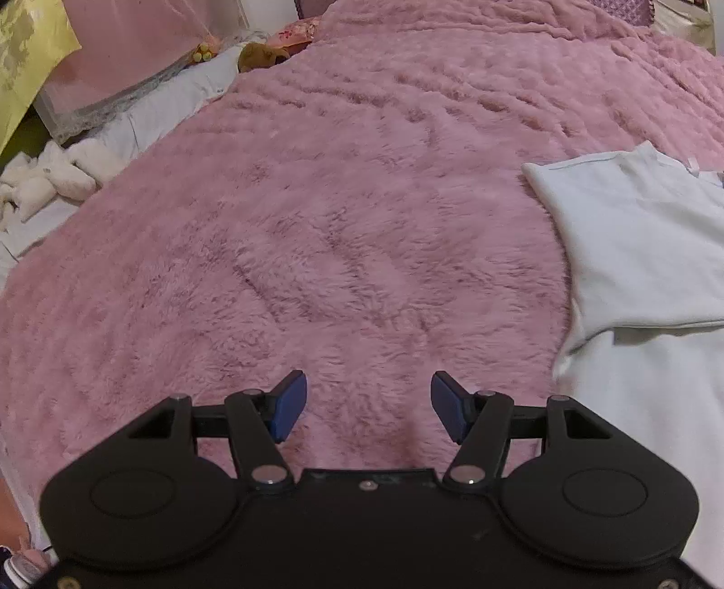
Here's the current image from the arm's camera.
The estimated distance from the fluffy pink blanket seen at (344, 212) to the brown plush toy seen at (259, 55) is one hundred twenty-six centimetres.
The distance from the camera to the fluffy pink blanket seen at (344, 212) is thirty-three centimetres.
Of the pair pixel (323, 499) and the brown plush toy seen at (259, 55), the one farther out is the brown plush toy seen at (259, 55).
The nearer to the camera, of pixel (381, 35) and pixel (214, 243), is pixel (214, 243).
